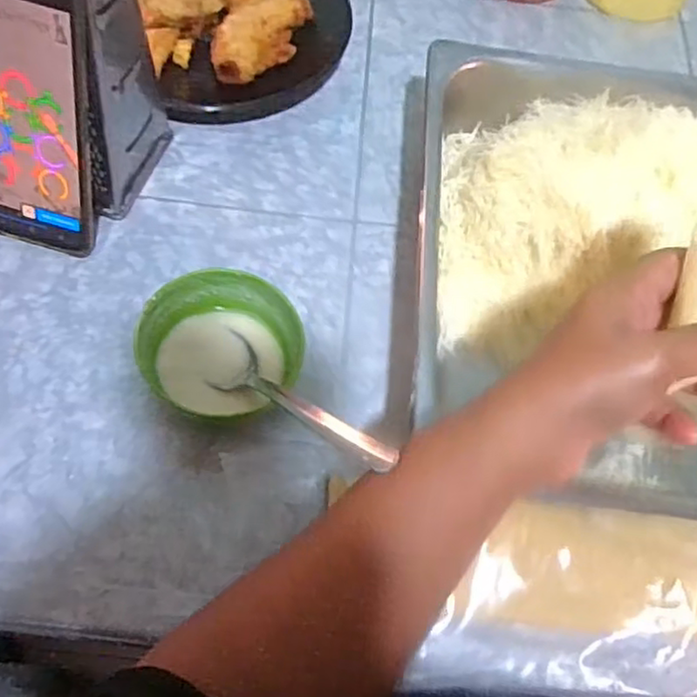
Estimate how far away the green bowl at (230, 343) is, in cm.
39.5
